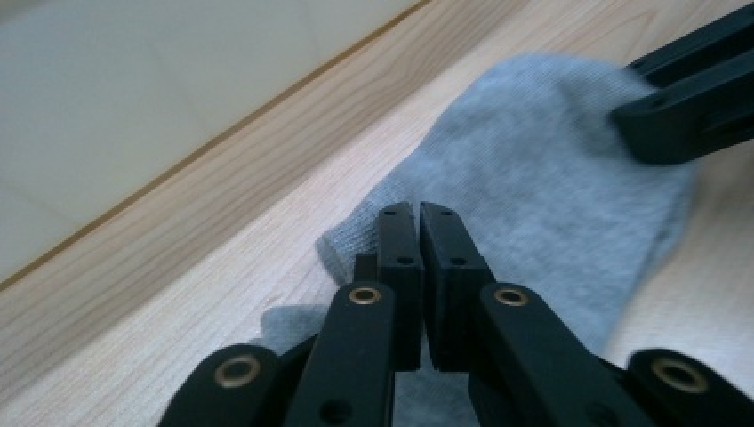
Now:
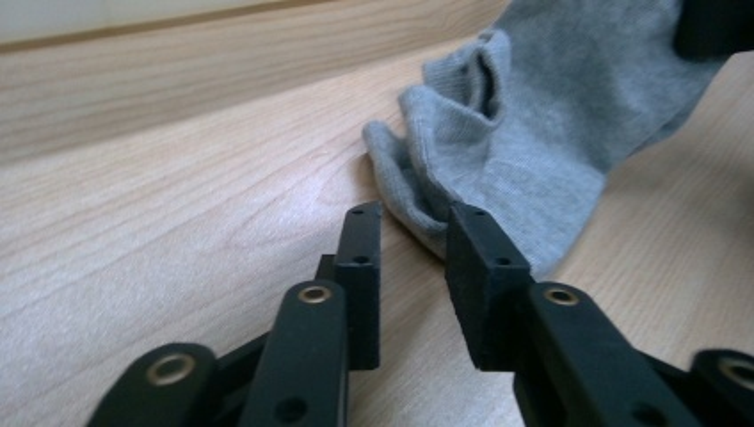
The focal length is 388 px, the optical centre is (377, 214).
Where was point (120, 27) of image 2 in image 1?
[92, 223]
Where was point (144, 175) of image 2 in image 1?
[117, 374]
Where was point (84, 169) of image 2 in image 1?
[70, 383]
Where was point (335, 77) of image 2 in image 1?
[287, 195]
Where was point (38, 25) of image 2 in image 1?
[27, 255]
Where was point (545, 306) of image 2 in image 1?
on the gripper
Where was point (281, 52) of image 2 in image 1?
[234, 186]
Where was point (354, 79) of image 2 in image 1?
[307, 189]
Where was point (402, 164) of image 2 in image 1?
hidden
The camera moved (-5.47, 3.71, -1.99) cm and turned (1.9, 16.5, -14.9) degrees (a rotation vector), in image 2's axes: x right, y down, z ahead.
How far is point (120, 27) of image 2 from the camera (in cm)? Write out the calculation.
In image 1: (92, 223)
Lens distortion: small
With the camera's turn undone = (92, 223) rotated by (-1.9, -16.5, 14.9) degrees = (-123, 126)
Shift in x = -123 − 120 = -243 px
Pixels from centre = -123 − 377 = -500 px
Depth = (focal length × move right − pixels from centre × move ahead) / shift = (388 × (-5.47) − (-500) × (-1.99)) / (-243) = (-2122.36 − 995) / (-243) = -3117.36 / (-243) = 12.8 cm
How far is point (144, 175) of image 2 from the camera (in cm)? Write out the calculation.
In image 1: (117, 374)
Lens distortion: small
With the camera's turn undone = (117, 374) rotated by (-1.9, -16.5, 14.9) degrees = (-148, 329)
Shift in x = -148 − 144 = -292 px
Pixels from centre = -148 − 377 = -525 px
Depth = (focal length × move right − pixels from centre × move ahead) / shift = (388 × (-5.47) − (-525) × (-1.99)) / (-292) = (-2122.36 − 1044.75) / (-292) = -3167.11 / (-292) = 10.8 cm
